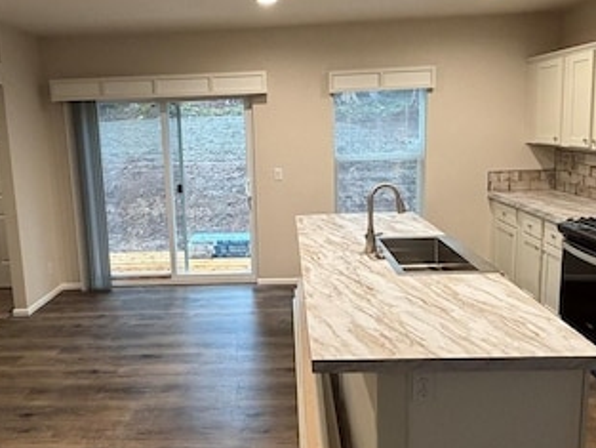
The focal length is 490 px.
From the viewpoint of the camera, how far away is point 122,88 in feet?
14.9

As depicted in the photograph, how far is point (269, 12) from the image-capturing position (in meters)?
3.90

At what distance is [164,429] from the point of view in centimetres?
272

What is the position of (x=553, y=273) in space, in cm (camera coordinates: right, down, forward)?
(181, 34, 375)

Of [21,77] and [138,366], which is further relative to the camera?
[21,77]

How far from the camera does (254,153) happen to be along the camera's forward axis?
4.81 meters

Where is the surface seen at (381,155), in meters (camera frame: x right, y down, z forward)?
(0.80, -0.69, 4.89)

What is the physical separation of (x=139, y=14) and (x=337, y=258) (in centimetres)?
266

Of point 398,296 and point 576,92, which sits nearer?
point 398,296

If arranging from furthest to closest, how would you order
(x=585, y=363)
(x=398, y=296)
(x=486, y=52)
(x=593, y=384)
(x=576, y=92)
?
(x=486, y=52) > (x=576, y=92) > (x=593, y=384) > (x=398, y=296) > (x=585, y=363)

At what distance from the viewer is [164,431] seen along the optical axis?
8.88 feet

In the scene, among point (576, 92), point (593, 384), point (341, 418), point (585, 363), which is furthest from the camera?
point (576, 92)

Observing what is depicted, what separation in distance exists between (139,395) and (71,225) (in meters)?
2.59

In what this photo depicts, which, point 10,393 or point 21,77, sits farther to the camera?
point 21,77

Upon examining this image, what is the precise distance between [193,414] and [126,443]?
0.39 m

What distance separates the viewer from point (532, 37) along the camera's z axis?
4.58 meters

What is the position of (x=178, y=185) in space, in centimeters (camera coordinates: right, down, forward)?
(-126, -41, 499)

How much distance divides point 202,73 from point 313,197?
1.61 meters

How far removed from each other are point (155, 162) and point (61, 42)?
1463mm

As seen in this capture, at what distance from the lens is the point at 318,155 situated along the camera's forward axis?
4.82 m

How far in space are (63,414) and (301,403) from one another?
139 centimetres

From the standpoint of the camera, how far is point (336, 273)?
2223 mm

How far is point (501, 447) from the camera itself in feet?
5.36
